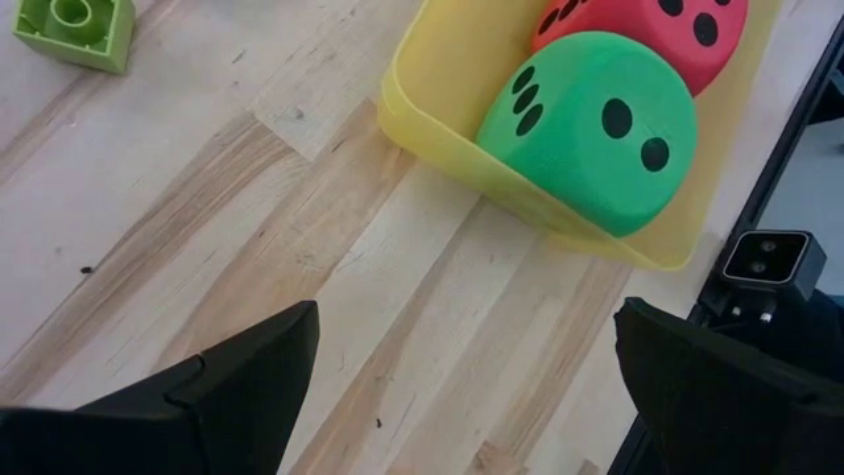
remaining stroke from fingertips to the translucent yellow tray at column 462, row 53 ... 180mm
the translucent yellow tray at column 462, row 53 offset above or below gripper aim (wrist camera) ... Up 74mm
